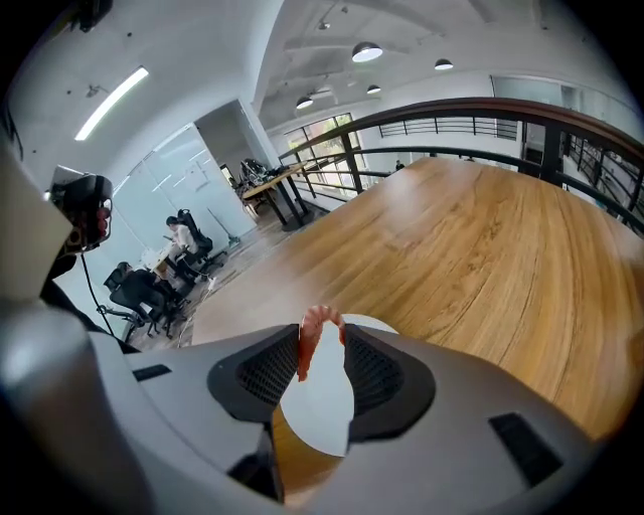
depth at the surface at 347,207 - 37.0 cm
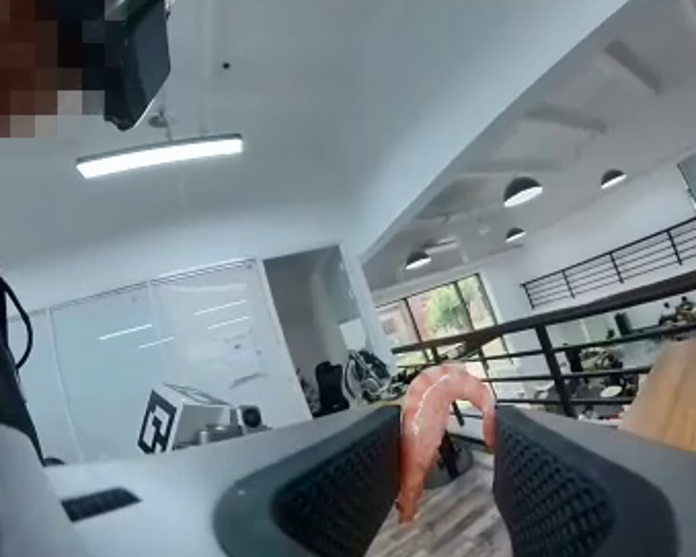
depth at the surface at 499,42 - 97.6 cm
